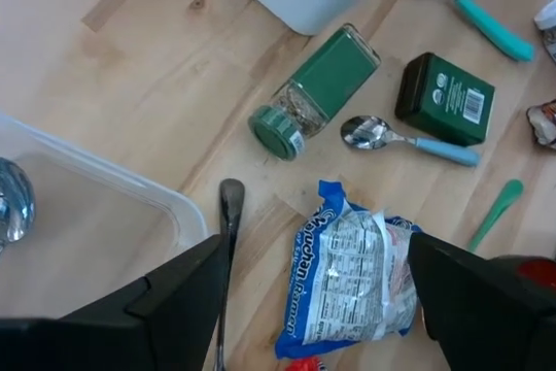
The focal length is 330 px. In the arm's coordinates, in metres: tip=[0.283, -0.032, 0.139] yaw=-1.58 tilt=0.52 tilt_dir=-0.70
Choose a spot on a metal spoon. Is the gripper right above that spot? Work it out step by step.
Metal spoon: pixel (232, 189)
Going straight down, the gripper lands at: (234, 222)
Offset right in the image ≈ -0.001 m
Offset up in the image ≈ 0.025 m
Image right, in the arm's axes = (cos(yaw), sin(yaw)) = (cos(-1.58), sin(-1.58)) = (-0.009, -1.000)
Image up, in the arm's axes = (-sin(yaw), cos(yaw)) = (1.000, -0.009)
Move = offset right * image right + offset up * image up = -0.001 * (-0.009, -1.000) + 0.025 * (1.000, -0.009) = (0.025, 0.001) m
New position = tip + move = (0.283, -0.032) + (0.025, 0.001) = (0.308, -0.031) m
Length of the move = sqrt(0.025^2 + 0.001^2) = 0.025 m
Lined up (within 0.02 m)? 0.025 >= 0.02, so no
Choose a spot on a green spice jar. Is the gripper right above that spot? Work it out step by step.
Green spice jar: pixel (314, 93)
Going straight down, the gripper lands at: (234, 222)
Offset right in the image ≈ 0.049 m
Offset up in the image ≈ 0.091 m
Image right, in the arm's axes = (cos(yaw), sin(yaw)) = (cos(-1.58), sin(-1.58)) = (-0.009, -1.000)
Image up, in the arm's axes = (-sin(yaw), cos(yaw)) = (1.000, -0.009)
Move = offset right * image right + offset up * image up = 0.049 * (-0.009, -1.000) + 0.091 * (1.000, -0.009) = (0.091, -0.050) m
New position = tip + move = (0.283, -0.032) + (0.091, -0.050) = (0.374, -0.082) m
Length of the move = sqrt(0.091^2 + (-0.050)^2) = 0.104 m
Lined up (within 0.02 m)? 0.104 >= 0.02, so no
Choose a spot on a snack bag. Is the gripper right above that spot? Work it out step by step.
Snack bag: pixel (351, 303)
Going straight down, the gripper lands at: (234, 222)
Offset right in the image ≈ 0.075 m
Offset up in the image ≈ -0.055 m
Image right, in the arm's axes = (cos(yaw), sin(yaw)) = (cos(-1.58), sin(-1.58)) = (-0.009, -1.000)
Image up, in the arm's axes = (-sin(yaw), cos(yaw)) = (1.000, -0.009)
Move = offset right * image right + offset up * image up = 0.075 * (-0.009, -1.000) + (-0.055) * (1.000, -0.009) = (-0.056, -0.075) m
New position = tip + move = (0.283, -0.032) + (-0.056, -0.075) = (0.227, -0.107) m
Length of the move = sqrt((-0.056)^2 + (-0.075)^2) = 0.094 m
Lined up (within 0.02 m)? 0.094 >= 0.02, so no
